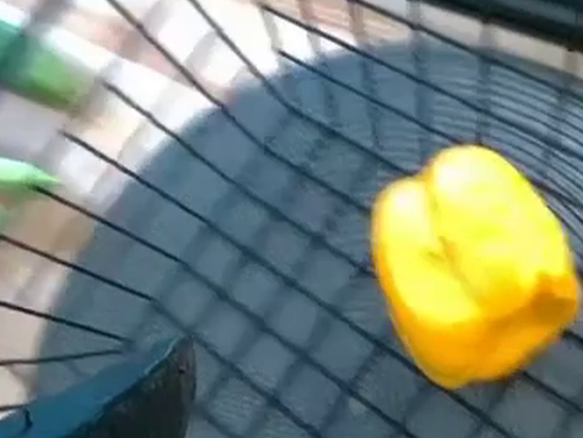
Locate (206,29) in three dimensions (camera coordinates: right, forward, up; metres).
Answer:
(-0.051, 0.370, 0.116)

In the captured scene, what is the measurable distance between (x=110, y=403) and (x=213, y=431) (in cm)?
21.8

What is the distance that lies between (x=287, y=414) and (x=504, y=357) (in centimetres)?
11.3

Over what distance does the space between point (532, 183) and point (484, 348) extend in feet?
0.344

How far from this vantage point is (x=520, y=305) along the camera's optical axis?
0.182 metres

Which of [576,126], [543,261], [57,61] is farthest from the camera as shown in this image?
[57,61]

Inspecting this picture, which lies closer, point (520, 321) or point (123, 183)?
point (520, 321)

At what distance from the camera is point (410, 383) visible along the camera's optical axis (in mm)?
252

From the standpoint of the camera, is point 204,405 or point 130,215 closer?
point 204,405

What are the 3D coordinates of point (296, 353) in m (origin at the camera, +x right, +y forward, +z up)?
(0.003, 0.277, -0.065)

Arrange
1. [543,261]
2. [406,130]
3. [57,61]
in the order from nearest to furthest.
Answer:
[543,261] → [406,130] → [57,61]

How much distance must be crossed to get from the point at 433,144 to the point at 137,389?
0.231 metres

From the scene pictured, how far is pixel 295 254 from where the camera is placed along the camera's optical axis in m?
0.295

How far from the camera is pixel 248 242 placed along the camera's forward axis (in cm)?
30.7

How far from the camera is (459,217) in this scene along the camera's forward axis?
196 mm

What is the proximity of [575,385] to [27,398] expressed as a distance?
0.284 metres

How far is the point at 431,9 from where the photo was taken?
314 mm

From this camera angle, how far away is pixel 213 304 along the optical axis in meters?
0.303

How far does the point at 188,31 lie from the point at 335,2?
96 mm

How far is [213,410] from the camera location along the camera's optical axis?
0.284 m

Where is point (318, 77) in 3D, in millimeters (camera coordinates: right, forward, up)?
(16, 326, 78)

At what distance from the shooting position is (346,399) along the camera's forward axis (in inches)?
10.29

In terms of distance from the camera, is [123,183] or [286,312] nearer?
[286,312]
